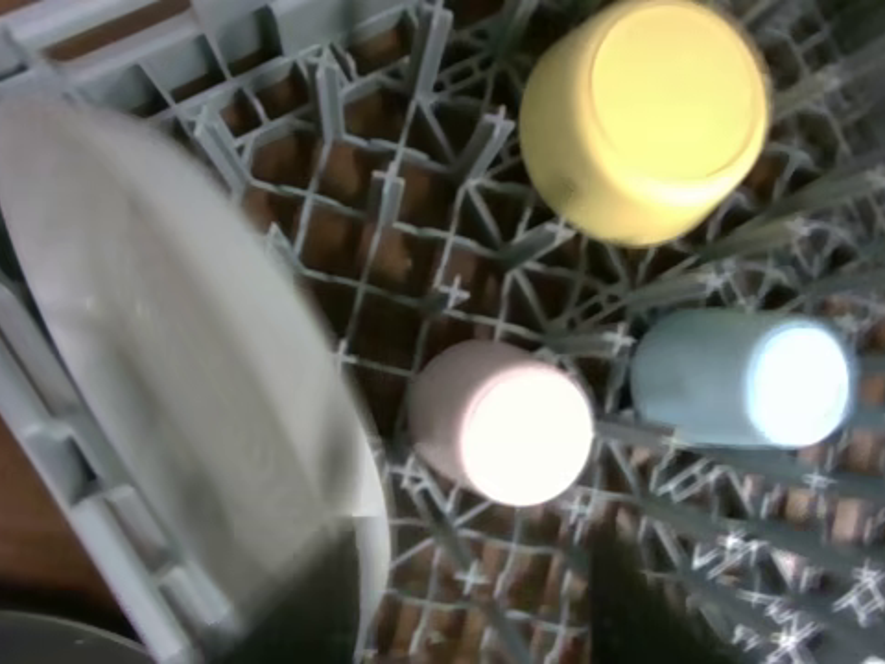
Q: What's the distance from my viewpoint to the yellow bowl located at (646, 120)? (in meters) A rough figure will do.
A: 0.27 m
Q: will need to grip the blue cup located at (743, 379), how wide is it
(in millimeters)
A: 62 mm
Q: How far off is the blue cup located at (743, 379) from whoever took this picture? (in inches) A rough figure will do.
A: 10 in
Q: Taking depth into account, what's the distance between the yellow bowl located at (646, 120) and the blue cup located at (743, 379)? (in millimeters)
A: 122 mm
